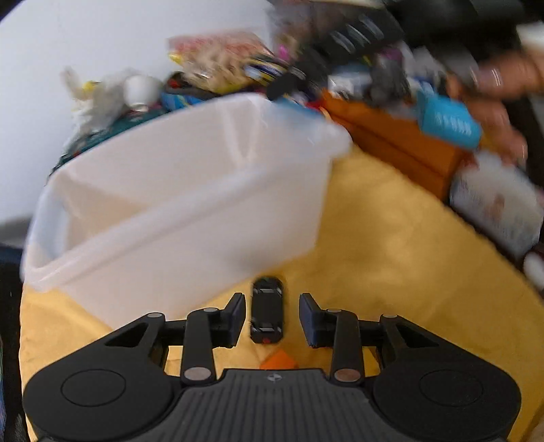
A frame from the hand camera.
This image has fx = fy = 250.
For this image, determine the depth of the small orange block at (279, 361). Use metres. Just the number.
0.186
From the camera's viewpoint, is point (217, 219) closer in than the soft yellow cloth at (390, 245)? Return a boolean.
True
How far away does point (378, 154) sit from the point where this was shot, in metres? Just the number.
0.396
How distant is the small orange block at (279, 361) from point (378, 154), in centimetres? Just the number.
37.1
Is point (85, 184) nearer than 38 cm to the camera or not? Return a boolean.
True
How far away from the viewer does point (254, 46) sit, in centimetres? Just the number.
43.8
